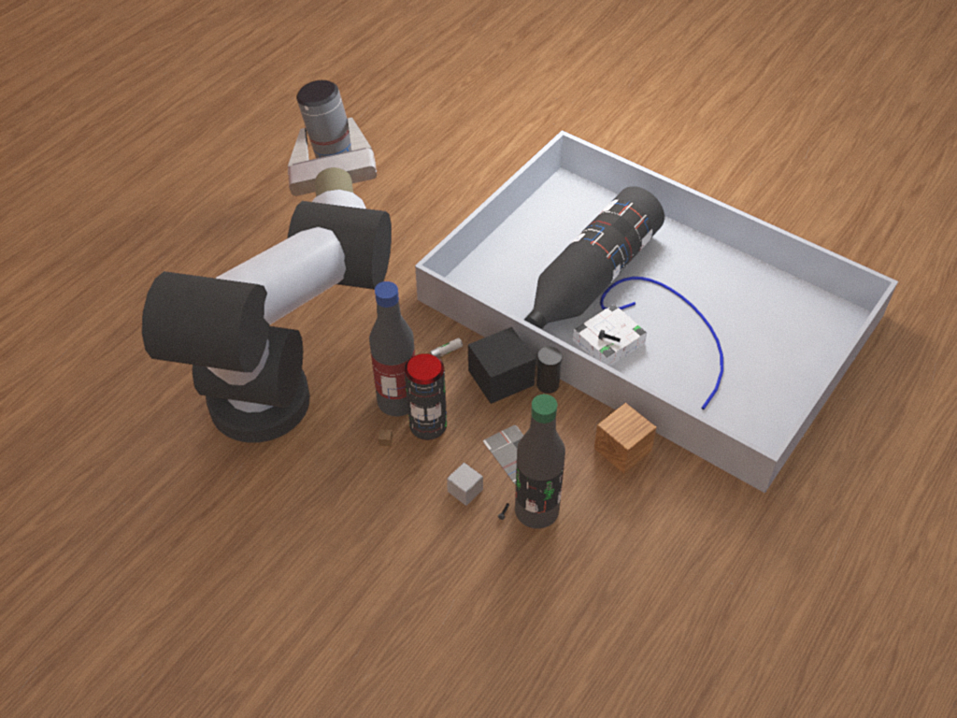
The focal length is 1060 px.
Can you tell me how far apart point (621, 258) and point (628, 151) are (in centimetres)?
33.9

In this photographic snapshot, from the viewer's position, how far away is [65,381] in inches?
61.35

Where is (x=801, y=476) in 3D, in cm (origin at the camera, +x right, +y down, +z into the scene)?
(44.1, 16.0, 144.7)

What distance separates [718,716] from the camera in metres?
1.235

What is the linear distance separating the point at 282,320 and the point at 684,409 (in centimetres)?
62.8

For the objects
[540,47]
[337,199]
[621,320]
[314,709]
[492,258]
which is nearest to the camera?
[314,709]

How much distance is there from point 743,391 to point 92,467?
0.926 meters

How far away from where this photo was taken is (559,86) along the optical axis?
201.1 centimetres

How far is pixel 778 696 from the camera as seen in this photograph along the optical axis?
125.0 centimetres

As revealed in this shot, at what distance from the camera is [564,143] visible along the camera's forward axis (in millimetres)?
1812

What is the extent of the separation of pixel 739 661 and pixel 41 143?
1.476 metres

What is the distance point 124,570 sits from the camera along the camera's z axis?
136.0cm

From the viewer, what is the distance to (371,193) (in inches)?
71.66

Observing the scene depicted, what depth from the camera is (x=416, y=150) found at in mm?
1891

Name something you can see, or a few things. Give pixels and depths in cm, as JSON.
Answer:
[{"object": "cube", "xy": [464, 483], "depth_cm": 140.2}]

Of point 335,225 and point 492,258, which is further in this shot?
point 492,258

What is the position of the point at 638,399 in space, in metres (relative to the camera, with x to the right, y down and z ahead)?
(0.222, 0.056, 1.471)

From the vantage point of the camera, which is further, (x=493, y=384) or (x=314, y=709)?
(x=493, y=384)
